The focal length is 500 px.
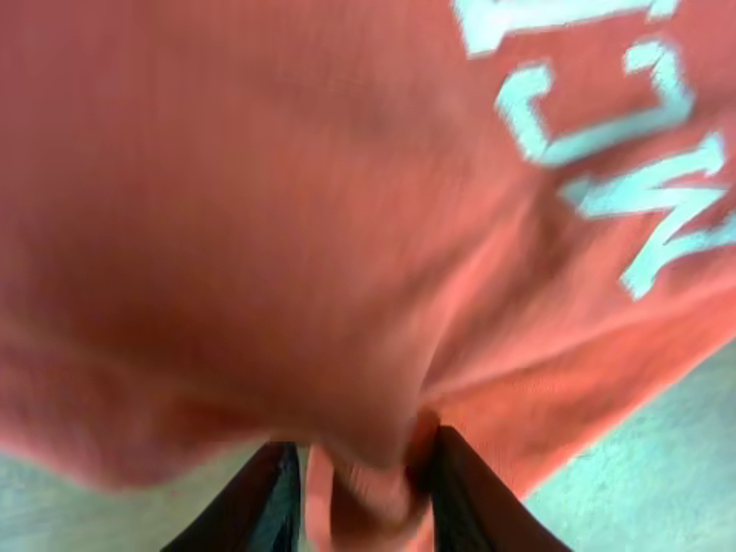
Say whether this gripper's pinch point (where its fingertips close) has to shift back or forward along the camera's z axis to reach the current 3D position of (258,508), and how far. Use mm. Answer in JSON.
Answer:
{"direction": "back", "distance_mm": 30}

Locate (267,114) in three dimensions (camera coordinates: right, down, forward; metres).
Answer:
(-0.019, -0.030, 0.092)

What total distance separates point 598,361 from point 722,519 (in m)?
0.109

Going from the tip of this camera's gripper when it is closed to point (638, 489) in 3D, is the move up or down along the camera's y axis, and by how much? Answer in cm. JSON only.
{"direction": "down", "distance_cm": 3.6}

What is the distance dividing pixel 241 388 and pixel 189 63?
6.4cm

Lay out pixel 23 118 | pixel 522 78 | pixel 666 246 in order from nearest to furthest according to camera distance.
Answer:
pixel 23 118
pixel 522 78
pixel 666 246

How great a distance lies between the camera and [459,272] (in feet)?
0.370

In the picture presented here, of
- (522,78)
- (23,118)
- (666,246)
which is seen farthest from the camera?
(666,246)

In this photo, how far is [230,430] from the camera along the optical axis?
10.8 centimetres

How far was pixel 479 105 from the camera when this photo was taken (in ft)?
0.347

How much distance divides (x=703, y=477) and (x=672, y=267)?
0.292 ft

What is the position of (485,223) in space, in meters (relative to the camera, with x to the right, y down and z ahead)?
(0.027, -0.012, 0.113)

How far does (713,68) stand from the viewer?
4.61 inches

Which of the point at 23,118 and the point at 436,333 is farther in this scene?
the point at 436,333

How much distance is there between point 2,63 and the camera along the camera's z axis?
0.255 ft

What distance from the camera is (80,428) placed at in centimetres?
9.7

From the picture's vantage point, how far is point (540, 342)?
0.409 ft

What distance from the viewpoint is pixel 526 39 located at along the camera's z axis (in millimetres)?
103

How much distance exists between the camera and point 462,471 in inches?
2.92

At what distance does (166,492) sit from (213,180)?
0.071 metres

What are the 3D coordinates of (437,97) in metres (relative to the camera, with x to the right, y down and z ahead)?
(0.014, -0.037, 0.102)

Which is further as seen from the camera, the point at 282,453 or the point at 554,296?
the point at 554,296

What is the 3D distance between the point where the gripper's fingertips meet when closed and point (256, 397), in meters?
0.027

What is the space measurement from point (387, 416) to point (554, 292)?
0.050m

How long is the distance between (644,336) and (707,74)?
0.222 feet

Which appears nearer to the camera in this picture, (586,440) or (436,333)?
(436,333)

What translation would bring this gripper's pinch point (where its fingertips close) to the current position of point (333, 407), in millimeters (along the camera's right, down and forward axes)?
(-7, -5, 16)
